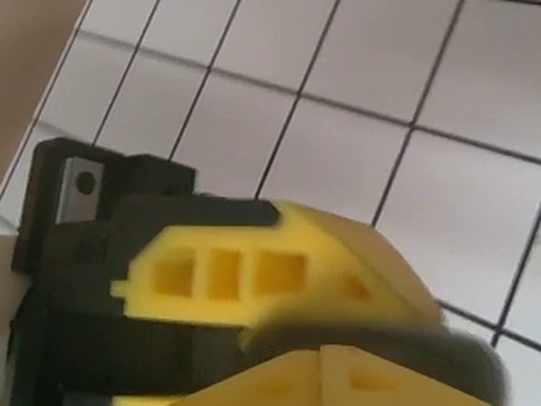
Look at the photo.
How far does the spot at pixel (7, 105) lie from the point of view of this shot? I'd say 731 mm.
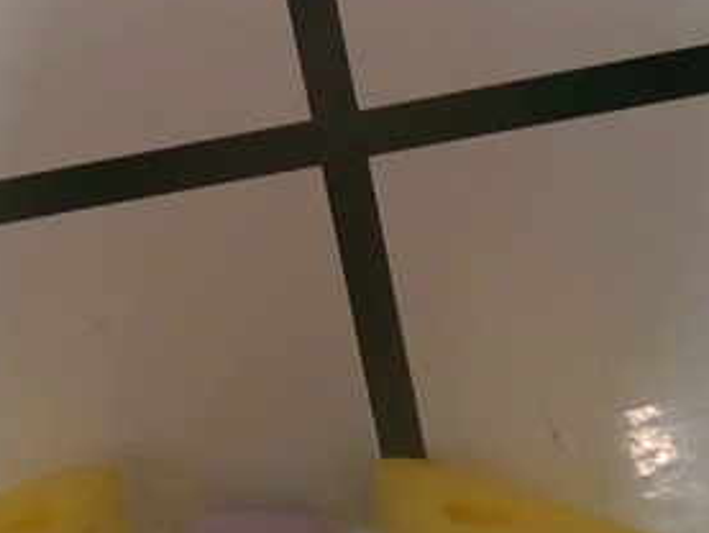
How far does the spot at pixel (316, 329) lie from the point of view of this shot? I'd say 91 mm.
